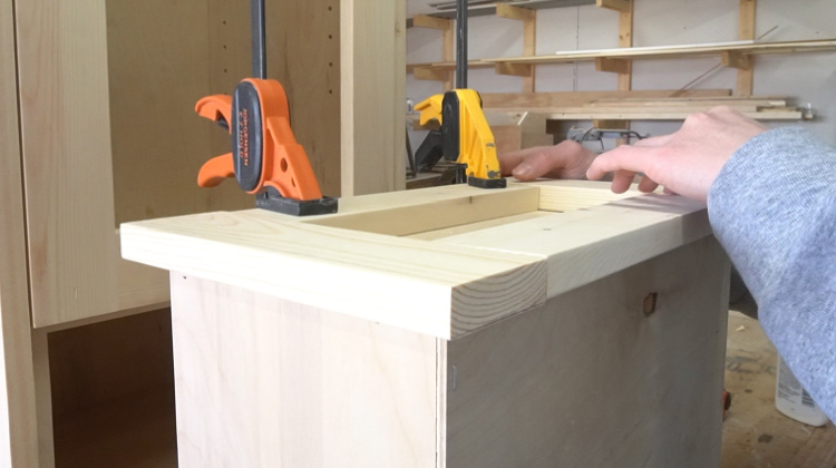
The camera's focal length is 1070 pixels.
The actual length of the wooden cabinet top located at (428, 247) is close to 52.6 centimeters.
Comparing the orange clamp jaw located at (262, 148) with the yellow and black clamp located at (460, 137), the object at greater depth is the yellow and black clamp.
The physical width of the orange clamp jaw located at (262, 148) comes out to 11.2 centimeters.
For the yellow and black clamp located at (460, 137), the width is 10.6 centimeters.
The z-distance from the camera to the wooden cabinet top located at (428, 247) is 92.6 centimeters.
